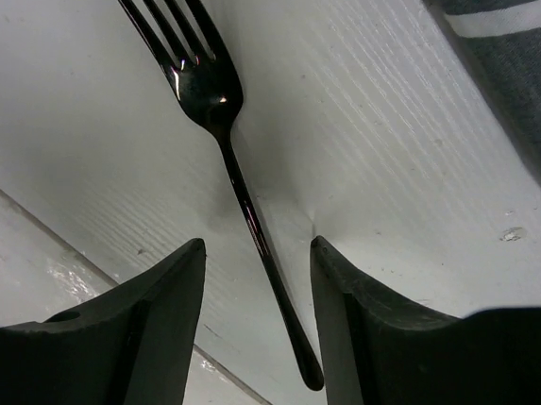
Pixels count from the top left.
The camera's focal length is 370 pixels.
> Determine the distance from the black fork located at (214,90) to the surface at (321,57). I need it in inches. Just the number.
1.4
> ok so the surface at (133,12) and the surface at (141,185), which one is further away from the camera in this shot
surface at (141,185)
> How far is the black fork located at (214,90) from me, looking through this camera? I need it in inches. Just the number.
4.9
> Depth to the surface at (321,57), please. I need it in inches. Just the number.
4.6
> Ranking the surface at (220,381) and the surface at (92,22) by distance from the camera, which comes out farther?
surface at (220,381)
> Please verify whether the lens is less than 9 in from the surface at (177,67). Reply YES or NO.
YES
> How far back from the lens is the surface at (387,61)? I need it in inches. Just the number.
4.5
